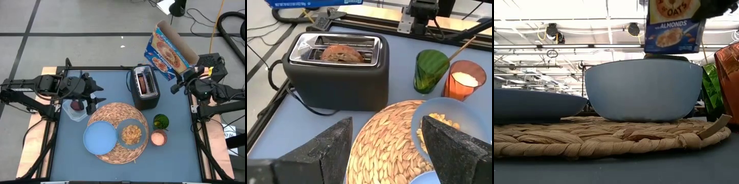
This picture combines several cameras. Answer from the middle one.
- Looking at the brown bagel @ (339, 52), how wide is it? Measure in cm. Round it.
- 3 cm or so.
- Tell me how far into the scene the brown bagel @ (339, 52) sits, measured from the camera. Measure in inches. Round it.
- Approximately 13 in.
